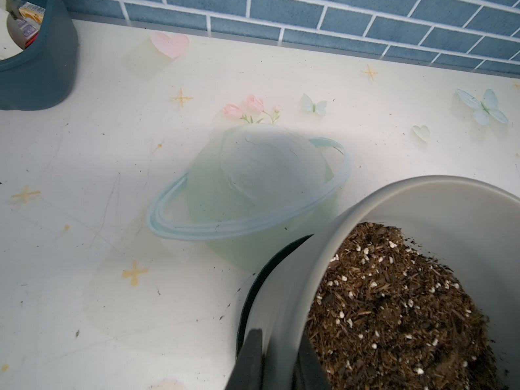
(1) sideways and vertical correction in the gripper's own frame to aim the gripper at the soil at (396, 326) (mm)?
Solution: Shift 86 millimeters right and 55 millimeters down.
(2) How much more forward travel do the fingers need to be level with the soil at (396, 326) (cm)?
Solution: About 4 centimeters along the axis.
